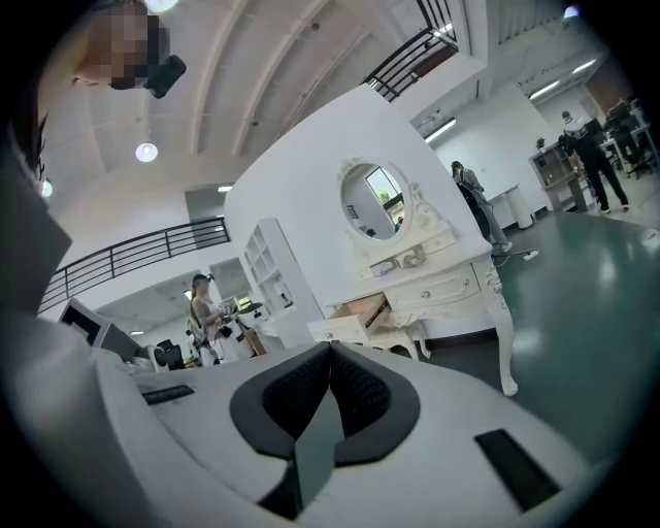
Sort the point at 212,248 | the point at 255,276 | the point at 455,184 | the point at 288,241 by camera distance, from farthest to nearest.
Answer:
the point at 212,248 → the point at 255,276 → the point at 288,241 → the point at 455,184

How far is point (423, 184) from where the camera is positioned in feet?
2.548

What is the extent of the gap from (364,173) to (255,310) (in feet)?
9.340

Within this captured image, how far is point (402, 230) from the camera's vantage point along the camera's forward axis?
3.068ft

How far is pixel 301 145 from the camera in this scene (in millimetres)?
1289

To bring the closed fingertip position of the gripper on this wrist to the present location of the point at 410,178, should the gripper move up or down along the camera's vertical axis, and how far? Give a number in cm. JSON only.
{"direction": "up", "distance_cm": 56.7}

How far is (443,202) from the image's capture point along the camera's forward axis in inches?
28.99

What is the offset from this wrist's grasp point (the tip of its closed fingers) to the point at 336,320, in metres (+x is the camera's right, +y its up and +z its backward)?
(0.037, -0.193, -0.549)

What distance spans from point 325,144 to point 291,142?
20.46 inches

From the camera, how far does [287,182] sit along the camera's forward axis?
5.164 feet

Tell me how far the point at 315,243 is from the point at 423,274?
1152mm

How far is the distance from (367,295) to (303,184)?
48.23 inches

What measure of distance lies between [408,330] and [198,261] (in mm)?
4141

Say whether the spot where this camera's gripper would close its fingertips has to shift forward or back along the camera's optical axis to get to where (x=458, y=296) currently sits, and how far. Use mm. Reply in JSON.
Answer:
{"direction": "forward", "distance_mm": 374}

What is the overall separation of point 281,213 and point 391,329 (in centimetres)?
169.3

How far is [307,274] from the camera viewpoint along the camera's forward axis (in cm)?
180.5

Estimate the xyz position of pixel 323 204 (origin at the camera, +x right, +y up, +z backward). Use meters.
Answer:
(-0.059, 0.526, -1.329)

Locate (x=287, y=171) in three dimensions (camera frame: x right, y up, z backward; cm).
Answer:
(-46.6, 100.8, -152.5)

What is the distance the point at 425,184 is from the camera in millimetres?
769

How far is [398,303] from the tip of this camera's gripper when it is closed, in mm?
684

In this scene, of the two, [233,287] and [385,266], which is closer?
[385,266]

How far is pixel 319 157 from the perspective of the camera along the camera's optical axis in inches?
47.12

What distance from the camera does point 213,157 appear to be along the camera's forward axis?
386.8 cm

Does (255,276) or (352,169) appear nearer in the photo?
(352,169)

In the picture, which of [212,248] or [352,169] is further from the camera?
[212,248]

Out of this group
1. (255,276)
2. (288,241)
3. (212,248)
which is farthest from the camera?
(212,248)

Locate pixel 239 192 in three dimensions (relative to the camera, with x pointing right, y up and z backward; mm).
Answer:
(-1693, 1347, -2540)
